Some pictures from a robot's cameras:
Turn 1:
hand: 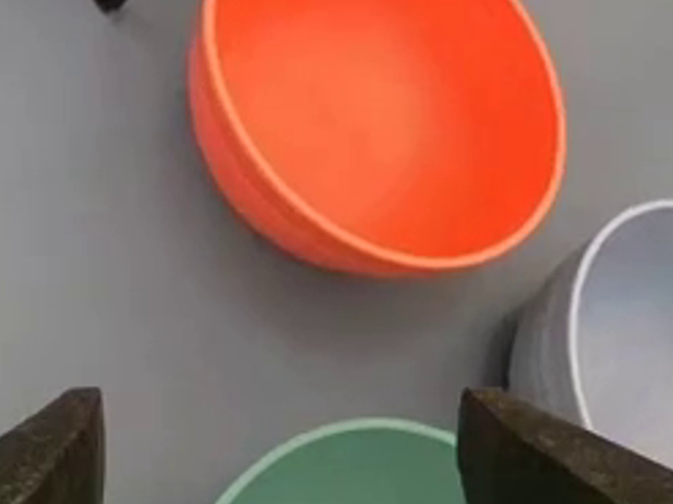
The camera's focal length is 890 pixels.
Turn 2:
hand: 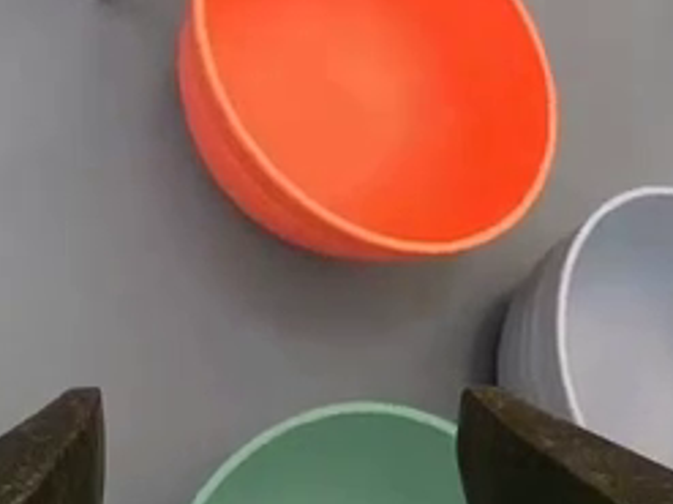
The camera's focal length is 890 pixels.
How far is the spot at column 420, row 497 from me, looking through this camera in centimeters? 30 centimeters
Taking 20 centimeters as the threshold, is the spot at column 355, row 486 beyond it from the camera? Yes
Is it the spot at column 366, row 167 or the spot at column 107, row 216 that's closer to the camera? The spot at column 107, row 216
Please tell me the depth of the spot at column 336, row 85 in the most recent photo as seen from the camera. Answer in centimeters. 38 centimeters
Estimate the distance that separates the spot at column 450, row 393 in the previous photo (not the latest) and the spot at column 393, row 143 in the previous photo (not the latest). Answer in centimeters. 11 centimeters
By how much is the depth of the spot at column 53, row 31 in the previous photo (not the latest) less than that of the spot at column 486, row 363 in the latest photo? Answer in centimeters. 5 centimeters
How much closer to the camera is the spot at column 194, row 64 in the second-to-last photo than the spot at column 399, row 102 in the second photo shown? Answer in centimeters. 8 centimeters
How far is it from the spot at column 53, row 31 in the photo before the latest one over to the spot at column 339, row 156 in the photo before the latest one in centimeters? 13 centimeters
